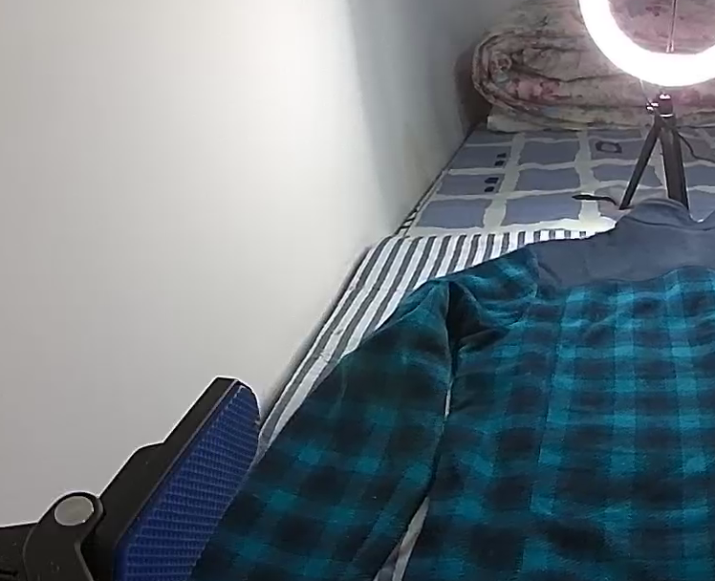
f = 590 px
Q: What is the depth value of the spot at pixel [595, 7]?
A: 75.4cm
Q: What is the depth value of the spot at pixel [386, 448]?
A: 50.8cm
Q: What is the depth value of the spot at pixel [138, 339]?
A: 47.2cm
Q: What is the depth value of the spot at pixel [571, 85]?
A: 137.2cm
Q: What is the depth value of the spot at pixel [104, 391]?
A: 43.1cm
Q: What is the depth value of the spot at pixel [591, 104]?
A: 136.6cm
